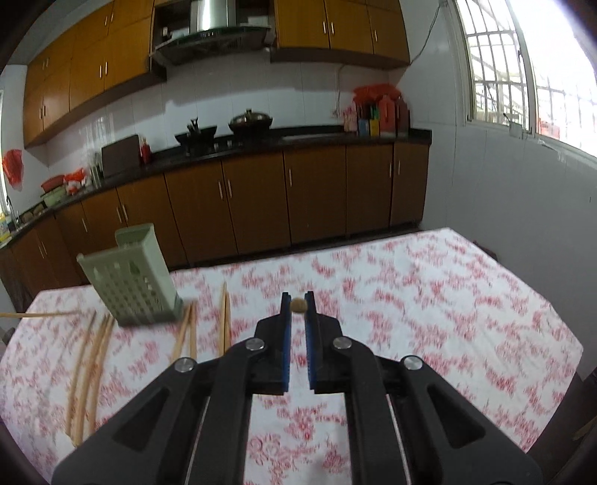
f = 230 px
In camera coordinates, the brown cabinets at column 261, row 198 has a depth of 4.6 ft.
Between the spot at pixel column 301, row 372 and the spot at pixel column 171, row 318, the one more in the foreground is the spot at pixel column 301, row 372.
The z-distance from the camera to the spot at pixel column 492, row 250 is 3.6 ft.
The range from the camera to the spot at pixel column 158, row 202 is 4.1 ft.
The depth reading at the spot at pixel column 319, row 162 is 4.5 ft.
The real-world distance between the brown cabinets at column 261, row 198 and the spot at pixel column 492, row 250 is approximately 5.2 ft.
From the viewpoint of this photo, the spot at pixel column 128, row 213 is 4.0 ft away.
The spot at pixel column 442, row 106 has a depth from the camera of 4.0 ft.
